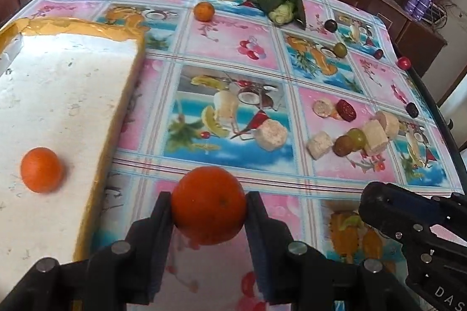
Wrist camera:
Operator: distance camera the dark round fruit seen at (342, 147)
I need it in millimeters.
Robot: 238 millimeters
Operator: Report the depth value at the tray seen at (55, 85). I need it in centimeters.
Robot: 24.0 centimeters
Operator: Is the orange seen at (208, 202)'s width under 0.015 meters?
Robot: no
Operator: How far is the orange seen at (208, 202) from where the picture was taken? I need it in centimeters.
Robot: 10.0 centimeters
